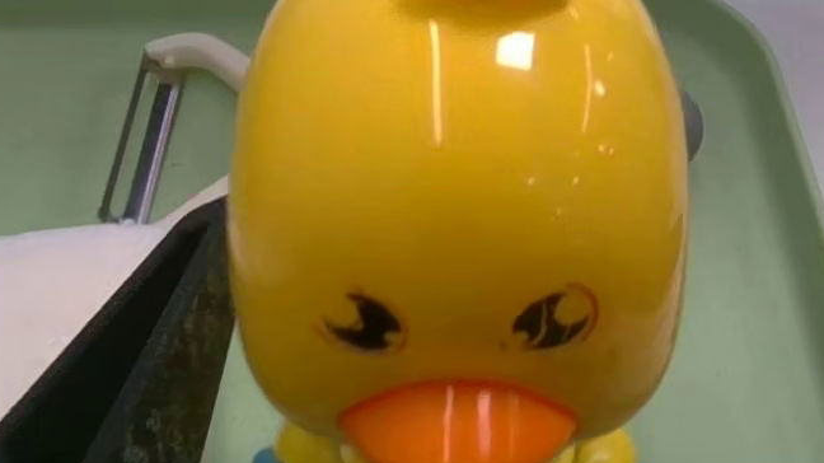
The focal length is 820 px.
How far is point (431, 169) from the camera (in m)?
0.064
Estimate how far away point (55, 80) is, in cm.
22.1
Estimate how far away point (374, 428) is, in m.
0.075
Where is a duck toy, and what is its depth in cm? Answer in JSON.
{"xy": [455, 233], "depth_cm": 6.5}
